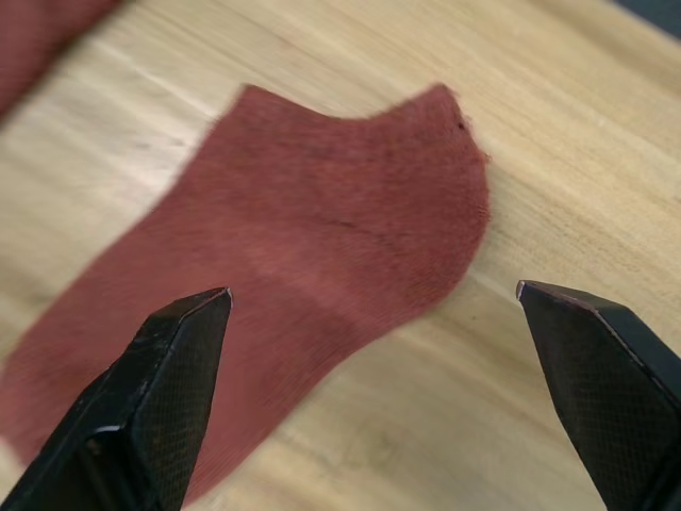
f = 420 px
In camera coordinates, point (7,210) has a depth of 14.5cm.
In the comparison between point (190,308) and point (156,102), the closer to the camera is point (190,308).
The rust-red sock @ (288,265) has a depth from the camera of 13.7cm.
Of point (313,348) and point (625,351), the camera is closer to point (625,351).
